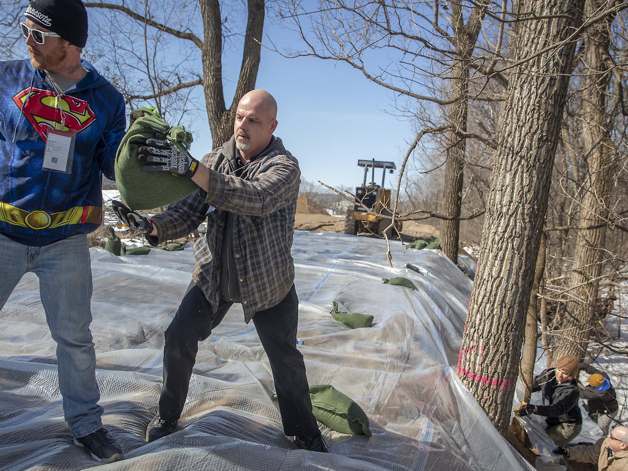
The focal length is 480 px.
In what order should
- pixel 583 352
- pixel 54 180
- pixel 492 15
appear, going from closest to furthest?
pixel 54 180, pixel 492 15, pixel 583 352

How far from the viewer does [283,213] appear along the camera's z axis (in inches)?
91.9

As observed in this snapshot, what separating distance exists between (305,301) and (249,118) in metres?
2.96

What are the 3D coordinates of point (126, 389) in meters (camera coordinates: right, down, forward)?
(-1.01, 0.82, 2.58)

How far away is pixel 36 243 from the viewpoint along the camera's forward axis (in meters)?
1.87

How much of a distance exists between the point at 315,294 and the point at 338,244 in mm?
4983

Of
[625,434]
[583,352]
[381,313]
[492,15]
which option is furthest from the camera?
[583,352]

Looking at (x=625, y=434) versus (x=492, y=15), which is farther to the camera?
(x=625, y=434)

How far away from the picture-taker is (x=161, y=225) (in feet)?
7.11

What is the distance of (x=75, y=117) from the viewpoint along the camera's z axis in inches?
76.3

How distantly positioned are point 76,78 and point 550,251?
8.74 meters

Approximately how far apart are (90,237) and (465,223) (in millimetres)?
17782

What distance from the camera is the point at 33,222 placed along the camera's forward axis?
6.02 ft

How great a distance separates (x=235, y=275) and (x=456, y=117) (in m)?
4.25

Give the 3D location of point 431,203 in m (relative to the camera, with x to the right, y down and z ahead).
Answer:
(4.27, -1.18, 17.44)

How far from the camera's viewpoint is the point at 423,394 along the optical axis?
3.24 meters

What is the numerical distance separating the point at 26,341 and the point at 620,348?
4938 millimetres

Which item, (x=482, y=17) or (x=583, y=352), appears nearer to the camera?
(x=482, y=17)

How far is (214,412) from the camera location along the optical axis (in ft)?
8.11

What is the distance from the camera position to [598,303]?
715 cm

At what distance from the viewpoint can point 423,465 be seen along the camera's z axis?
2472 millimetres

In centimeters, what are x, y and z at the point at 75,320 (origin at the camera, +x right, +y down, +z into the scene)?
(-95, 34, 192)

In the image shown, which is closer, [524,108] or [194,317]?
[194,317]
